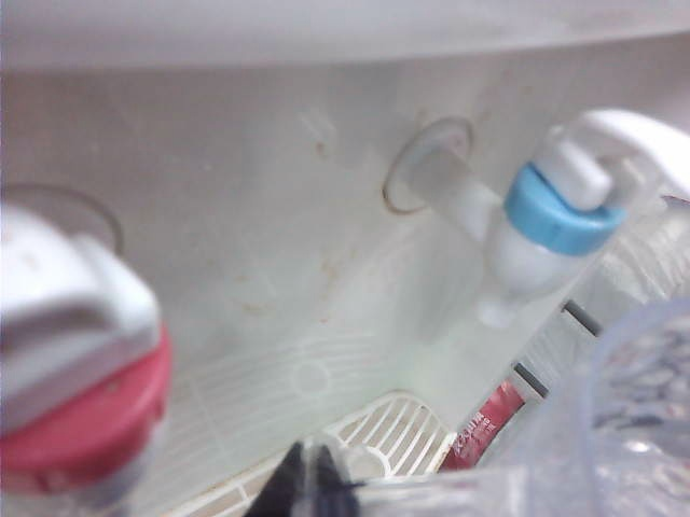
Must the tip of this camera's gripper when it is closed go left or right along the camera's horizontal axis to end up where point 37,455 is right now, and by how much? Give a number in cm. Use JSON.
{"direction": "left", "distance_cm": 2.4}

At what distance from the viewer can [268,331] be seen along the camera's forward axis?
15.5cm

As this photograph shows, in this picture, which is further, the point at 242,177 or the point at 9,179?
the point at 242,177

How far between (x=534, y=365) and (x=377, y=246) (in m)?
0.397

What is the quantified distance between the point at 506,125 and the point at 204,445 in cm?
15.6

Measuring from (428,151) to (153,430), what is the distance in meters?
0.102

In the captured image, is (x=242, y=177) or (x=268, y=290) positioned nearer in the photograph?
(x=242, y=177)

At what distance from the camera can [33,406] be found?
5.2 cm

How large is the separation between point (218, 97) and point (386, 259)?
0.295ft

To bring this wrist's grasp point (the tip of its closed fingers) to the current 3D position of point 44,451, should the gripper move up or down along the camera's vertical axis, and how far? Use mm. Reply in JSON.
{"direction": "up", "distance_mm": 18}

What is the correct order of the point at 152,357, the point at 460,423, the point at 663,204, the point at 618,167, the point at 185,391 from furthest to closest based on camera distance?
the point at 663,204 → the point at 460,423 → the point at 185,391 → the point at 618,167 → the point at 152,357

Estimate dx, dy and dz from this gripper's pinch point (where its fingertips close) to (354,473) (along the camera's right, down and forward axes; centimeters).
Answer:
(0.9, 6.9, 15.0)

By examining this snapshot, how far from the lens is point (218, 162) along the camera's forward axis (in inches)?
3.91

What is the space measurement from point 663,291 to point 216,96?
423mm

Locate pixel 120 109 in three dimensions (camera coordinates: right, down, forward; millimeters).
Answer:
(-39, -25, 82)

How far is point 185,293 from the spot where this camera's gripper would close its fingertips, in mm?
50

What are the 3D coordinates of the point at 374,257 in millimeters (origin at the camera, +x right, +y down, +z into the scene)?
(7, -1, 162)

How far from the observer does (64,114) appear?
0.078m

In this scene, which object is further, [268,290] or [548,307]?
[548,307]

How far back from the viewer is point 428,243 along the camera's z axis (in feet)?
0.582

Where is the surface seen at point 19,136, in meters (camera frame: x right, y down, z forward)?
(-0.052, -0.019, 0.076)

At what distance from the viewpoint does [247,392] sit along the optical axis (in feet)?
0.578

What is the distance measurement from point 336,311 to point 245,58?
0.101 m

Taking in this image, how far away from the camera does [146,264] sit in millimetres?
106

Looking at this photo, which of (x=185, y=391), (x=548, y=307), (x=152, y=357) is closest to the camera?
(x=152, y=357)

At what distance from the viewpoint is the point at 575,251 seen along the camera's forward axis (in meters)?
0.107

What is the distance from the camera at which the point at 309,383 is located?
20.2 centimetres
